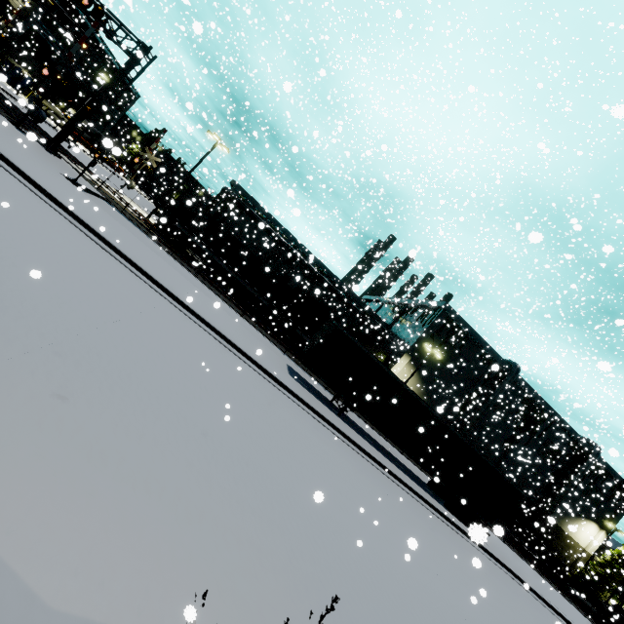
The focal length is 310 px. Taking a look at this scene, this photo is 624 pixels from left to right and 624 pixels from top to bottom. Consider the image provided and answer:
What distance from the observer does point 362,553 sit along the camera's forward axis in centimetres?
664

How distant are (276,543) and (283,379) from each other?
9.31m

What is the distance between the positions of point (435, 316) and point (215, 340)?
32.1 m

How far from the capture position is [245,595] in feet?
12.0

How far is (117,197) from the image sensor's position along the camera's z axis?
25.4 metres

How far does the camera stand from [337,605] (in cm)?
468

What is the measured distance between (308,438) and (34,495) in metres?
8.50

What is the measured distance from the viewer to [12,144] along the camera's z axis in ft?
42.9

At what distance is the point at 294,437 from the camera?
9633mm

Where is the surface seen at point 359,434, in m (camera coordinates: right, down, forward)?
(2.58, 6.67, 17.00)

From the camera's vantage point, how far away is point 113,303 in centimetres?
787

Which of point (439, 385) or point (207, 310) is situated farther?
point (439, 385)

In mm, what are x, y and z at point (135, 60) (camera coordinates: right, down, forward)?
(-11025, -15641, 19438)

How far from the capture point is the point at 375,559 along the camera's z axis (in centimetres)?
689

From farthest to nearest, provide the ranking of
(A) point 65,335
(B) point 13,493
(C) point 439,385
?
(C) point 439,385
(A) point 65,335
(B) point 13,493

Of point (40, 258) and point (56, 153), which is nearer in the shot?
point (40, 258)

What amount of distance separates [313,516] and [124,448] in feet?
13.6

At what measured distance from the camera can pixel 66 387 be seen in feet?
14.0

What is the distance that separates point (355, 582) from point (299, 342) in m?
22.8

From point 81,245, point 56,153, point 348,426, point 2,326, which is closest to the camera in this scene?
point 2,326

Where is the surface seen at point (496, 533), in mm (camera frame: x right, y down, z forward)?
(3181, 3819, 5371)

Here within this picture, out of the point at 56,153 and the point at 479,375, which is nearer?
the point at 56,153

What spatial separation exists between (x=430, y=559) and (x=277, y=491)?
22.4 feet
